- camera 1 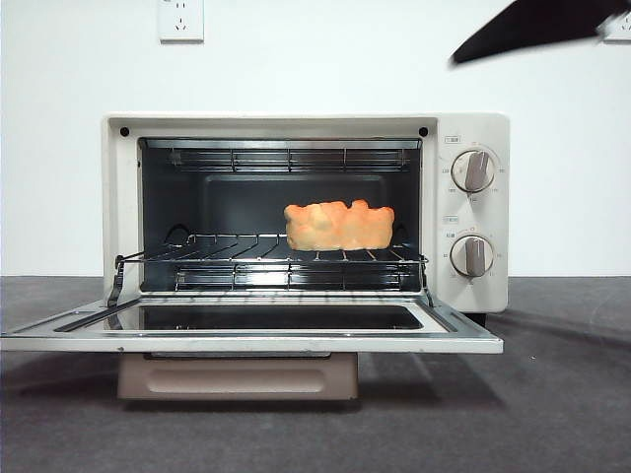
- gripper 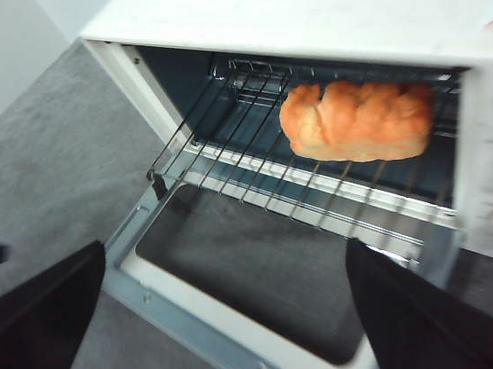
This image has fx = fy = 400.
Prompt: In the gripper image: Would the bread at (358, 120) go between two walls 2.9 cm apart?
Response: no

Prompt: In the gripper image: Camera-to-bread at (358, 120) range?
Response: 27.2 cm

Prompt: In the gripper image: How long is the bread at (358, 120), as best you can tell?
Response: 10.7 cm

